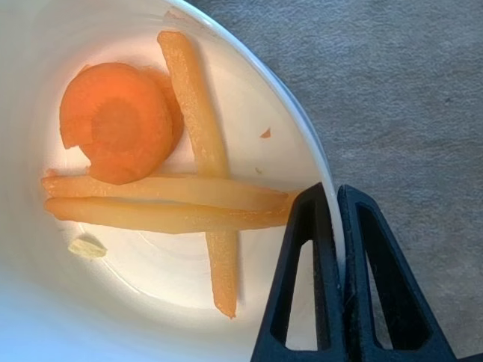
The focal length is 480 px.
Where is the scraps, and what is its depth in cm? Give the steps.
Pixel: (118, 122)
Opposite edges: (73, 80), (162, 162)
Size in the image = √((162 - 73)² + (162 - 80)²) = 121 px
Real size ≈ 3.4 cm
Depth = focal length · real size / size in the image = 480 · 3.4 / 121 = 13.5 cm
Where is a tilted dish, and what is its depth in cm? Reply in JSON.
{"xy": [3, 320], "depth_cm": 13.8}
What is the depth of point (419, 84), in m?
0.719
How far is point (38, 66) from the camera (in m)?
0.129
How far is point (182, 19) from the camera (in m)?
0.122
